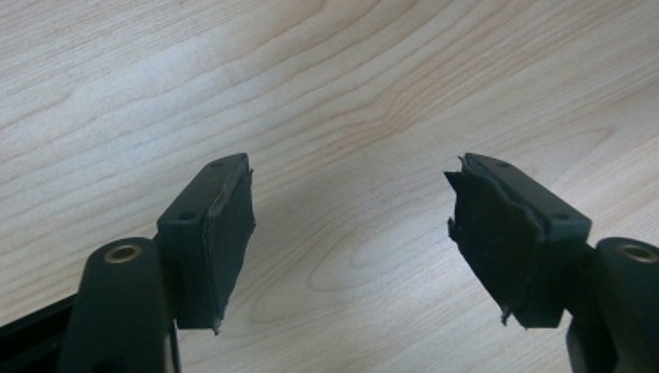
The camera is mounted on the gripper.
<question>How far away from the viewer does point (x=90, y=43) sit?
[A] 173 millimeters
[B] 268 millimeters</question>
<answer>[A] 173 millimeters</answer>
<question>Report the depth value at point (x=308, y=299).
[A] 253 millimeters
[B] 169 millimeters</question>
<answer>[B] 169 millimeters</answer>
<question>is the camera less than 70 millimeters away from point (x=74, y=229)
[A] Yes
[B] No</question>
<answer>[B] No</answer>
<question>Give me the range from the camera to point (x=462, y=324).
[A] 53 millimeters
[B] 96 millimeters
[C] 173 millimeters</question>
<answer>[C] 173 millimeters</answer>
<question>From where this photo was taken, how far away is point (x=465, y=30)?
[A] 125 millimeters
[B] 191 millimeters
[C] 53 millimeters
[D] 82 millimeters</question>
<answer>[B] 191 millimeters</answer>
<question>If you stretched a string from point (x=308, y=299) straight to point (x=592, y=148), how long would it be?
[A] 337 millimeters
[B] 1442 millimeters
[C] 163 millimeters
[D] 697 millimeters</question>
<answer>[C] 163 millimeters</answer>
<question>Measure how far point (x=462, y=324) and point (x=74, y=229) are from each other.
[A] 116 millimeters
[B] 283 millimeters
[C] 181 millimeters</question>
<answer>[C] 181 millimeters</answer>
